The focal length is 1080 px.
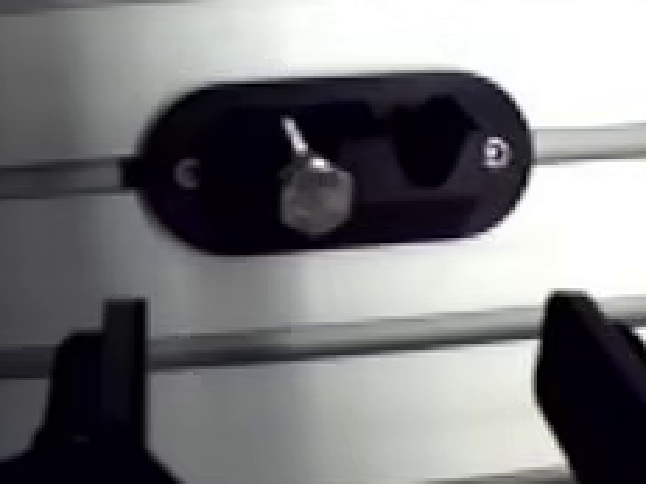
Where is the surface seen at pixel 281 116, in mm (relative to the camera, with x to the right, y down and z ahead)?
(-11, -33, 278)

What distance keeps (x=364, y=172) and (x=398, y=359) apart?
0.06 m

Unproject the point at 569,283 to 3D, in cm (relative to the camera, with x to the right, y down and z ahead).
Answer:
(7.1, 1.2, 30.5)

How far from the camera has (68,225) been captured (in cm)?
28.2

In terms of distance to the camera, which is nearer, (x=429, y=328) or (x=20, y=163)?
(x=20, y=163)

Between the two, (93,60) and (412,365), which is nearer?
(93,60)

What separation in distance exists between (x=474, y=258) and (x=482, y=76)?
51mm

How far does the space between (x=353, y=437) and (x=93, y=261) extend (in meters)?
0.09

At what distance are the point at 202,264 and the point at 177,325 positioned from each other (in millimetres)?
18

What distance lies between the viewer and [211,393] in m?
0.29

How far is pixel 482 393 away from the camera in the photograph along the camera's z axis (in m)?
0.31

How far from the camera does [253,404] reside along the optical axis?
297mm

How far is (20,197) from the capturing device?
0.28 m

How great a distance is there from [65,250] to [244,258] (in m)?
0.05

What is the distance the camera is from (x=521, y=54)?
0.29m

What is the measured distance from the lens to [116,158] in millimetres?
281

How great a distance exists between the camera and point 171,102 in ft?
0.92

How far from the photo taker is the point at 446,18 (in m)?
0.29

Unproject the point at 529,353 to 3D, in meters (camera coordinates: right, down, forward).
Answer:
(0.060, 0.032, 0.306)

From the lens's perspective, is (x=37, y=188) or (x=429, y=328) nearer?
(x=37, y=188)

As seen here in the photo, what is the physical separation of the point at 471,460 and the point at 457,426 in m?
0.01
